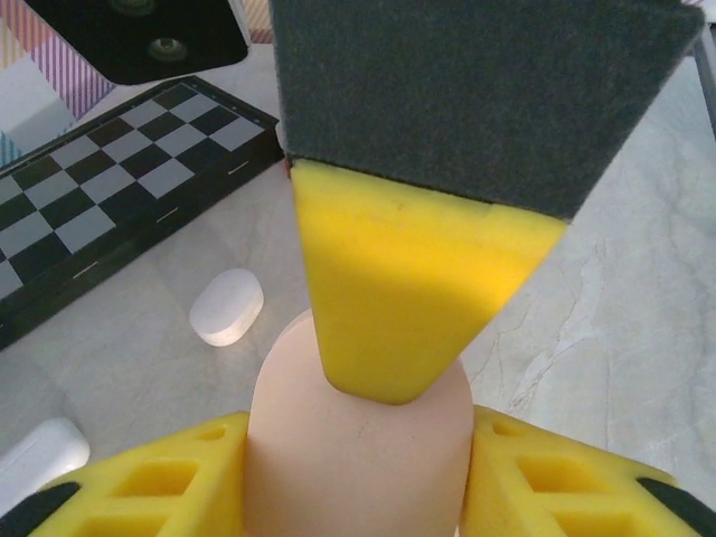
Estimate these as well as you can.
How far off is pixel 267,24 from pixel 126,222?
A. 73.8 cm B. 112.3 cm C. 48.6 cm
C. 48.6 cm

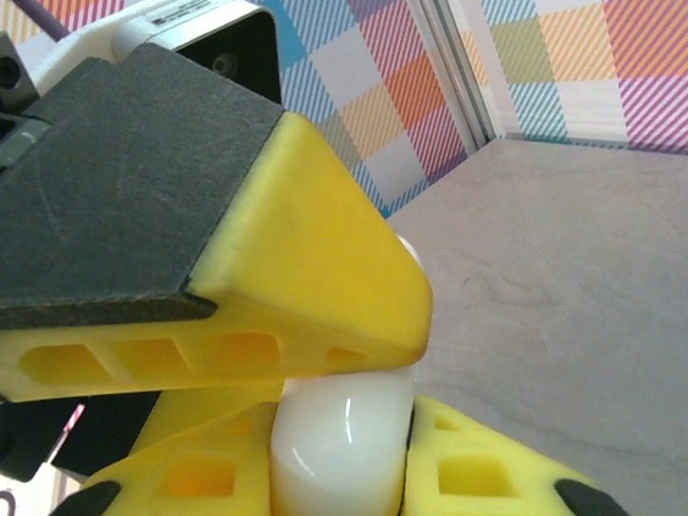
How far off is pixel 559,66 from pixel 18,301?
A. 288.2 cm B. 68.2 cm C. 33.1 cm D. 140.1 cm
B. 68.2 cm

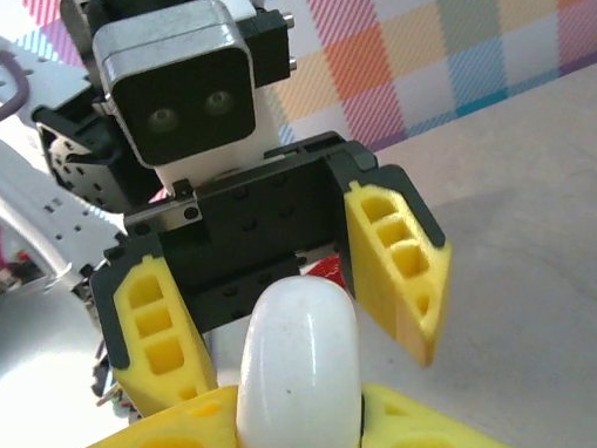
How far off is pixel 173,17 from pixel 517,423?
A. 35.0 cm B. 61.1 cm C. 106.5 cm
A. 35.0 cm

